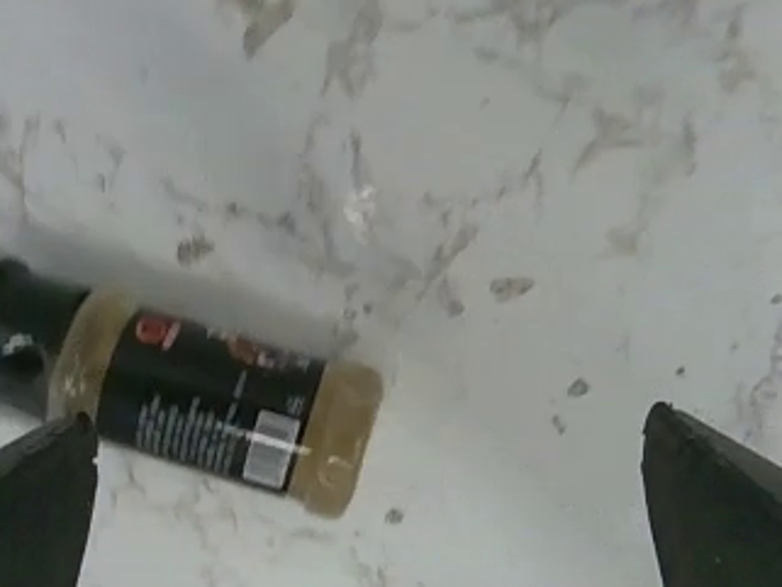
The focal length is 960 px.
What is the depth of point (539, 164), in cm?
24.4
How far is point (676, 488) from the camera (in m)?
0.132
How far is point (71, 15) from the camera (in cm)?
24.4
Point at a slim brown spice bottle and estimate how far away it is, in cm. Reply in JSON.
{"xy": [213, 400], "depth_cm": 23.0}
